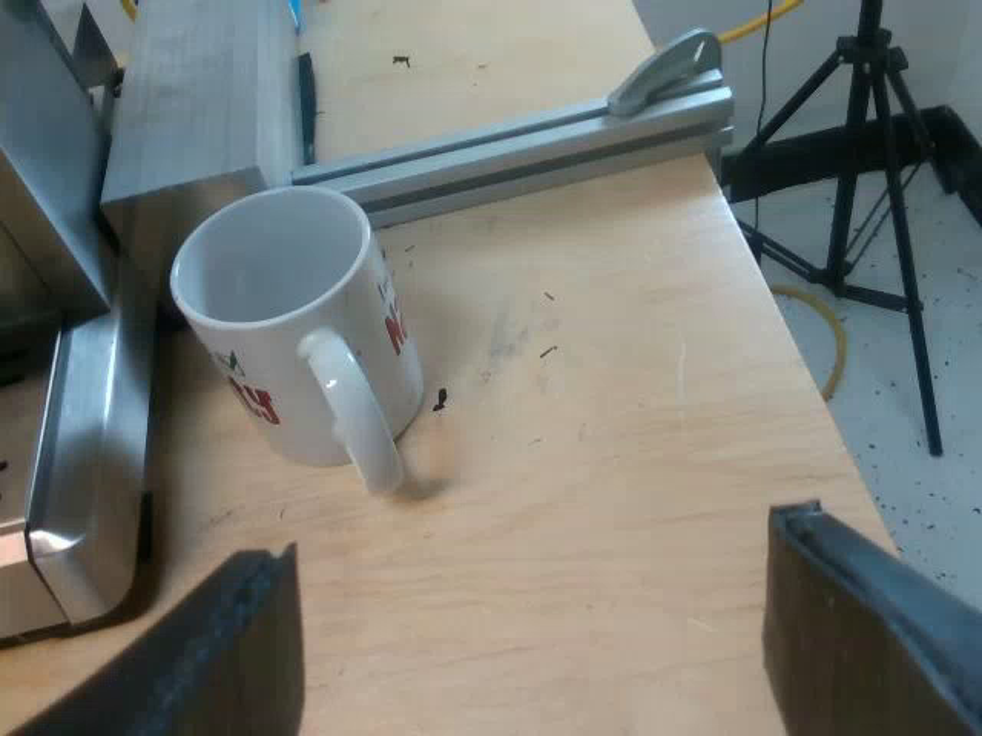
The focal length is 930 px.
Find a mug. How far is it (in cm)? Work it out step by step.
Position in the image: (290, 322)
Edges: (236, 395), (394, 295)
Span in pixels = sqrt((394 - 236)**2 + (395 - 295)**2) = 187 px
Real span ~ 7.6 cm
Distance = focal length * real span / span in pixels = 930 * 7.6 / 187 = 37.8 cm
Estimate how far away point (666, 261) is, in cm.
46.2
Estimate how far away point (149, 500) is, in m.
0.423
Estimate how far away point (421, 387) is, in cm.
42.8
